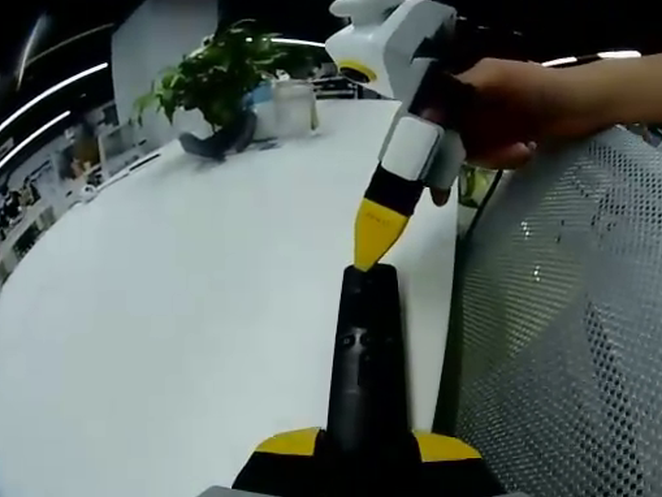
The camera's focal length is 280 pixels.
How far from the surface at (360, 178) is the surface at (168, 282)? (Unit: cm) 25.7cm
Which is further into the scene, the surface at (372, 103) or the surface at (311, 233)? the surface at (372, 103)
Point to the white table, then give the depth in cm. (173, 324), 18.0cm
